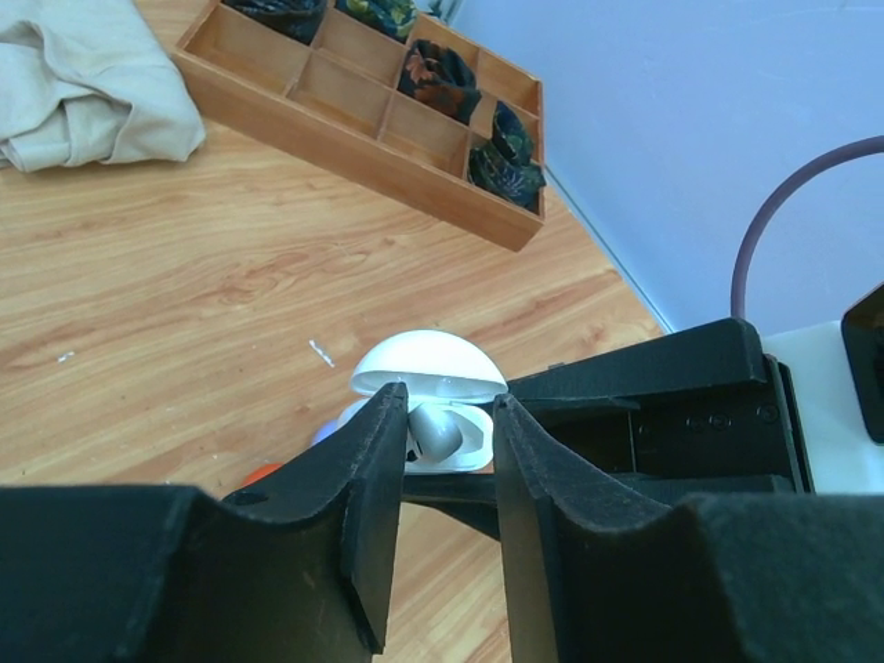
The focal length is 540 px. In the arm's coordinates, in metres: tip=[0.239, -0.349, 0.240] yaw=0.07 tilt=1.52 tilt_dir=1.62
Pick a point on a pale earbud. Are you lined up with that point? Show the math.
Pale earbud: at (437, 434)
Going straight down, the gripper lands at: (433, 417)
Gap right in the picture ≈ 0.002 m
Gap up in the picture ≈ -0.005 m
Picture right, in the arm's axes = (cos(yaw), sin(yaw)) = (cos(0.07), sin(0.07)) = (0.998, 0.070)
Picture up, in the arm's axes = (-sin(yaw), cos(yaw)) = (-0.070, 0.998)
Move = gap right * picture right + gap up * picture up = 0.002 * (0.998, 0.070) + (-0.005) * (-0.070, 0.998) = (0.002, -0.005) m
Target = tip + move = (0.239, -0.349) + (0.002, -0.005) = (0.241, -0.354) m
Distance to move = sqrt(0.002^2 + (-0.005)^2) = 0.005 m
Lined up (within 0.02 m)? 0.005 < 0.02, so yes
